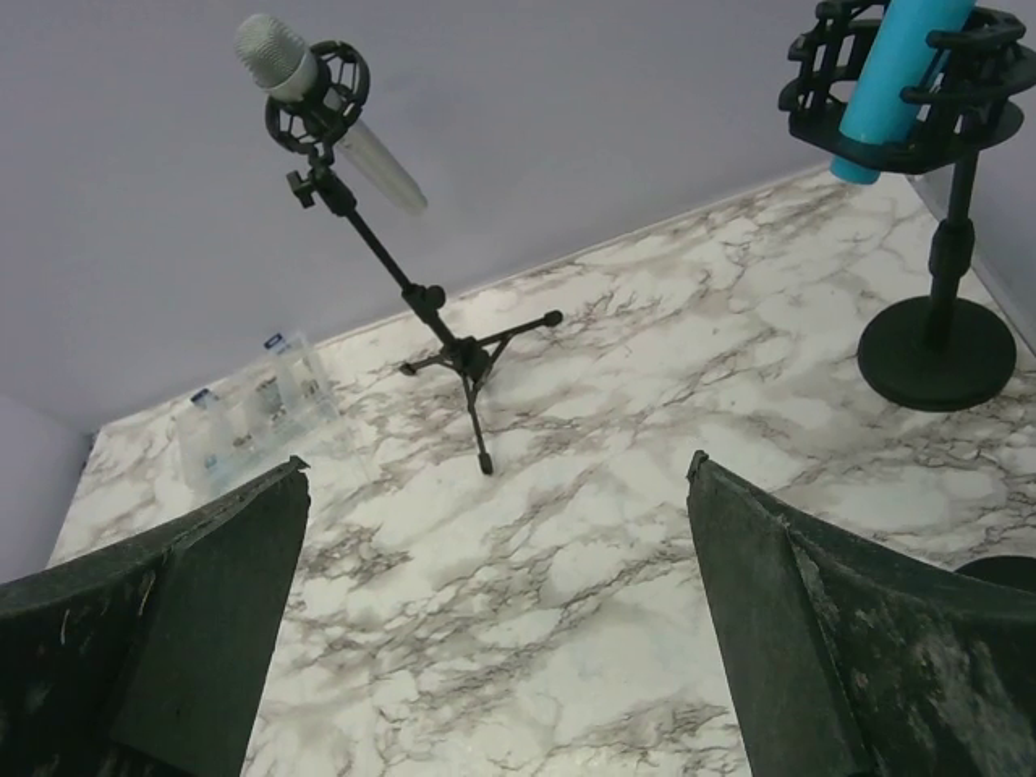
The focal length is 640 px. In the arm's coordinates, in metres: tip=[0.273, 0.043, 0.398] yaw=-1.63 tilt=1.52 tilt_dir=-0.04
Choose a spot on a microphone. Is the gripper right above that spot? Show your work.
Microphone: pixel (298, 78)
Going straight down, the gripper lands at: (727, 731)
Gap right in the image ≈ -0.185 m
Gap up in the image ≈ 0.396 m
Image right, in the arm's axes = (cos(yaw), sin(yaw)) = (cos(-1.63), sin(-1.63)) = (-0.059, -0.998)
Image up, in the arm's axes = (-sin(yaw), cos(yaw)) = (0.998, -0.059)
Move = gap right * image right + gap up * image up = -0.185 * (-0.059, -0.998) + 0.396 * (0.998, -0.059) = (0.406, 0.161) m
Target = tip + move = (0.273, 0.043) + (0.406, 0.161) = (0.679, 0.204) m
Distance to move = sqrt(0.406^2 + 0.161^2) = 0.437 m
Lined up (within 0.02 m)? 0.437 >= 0.02, so no
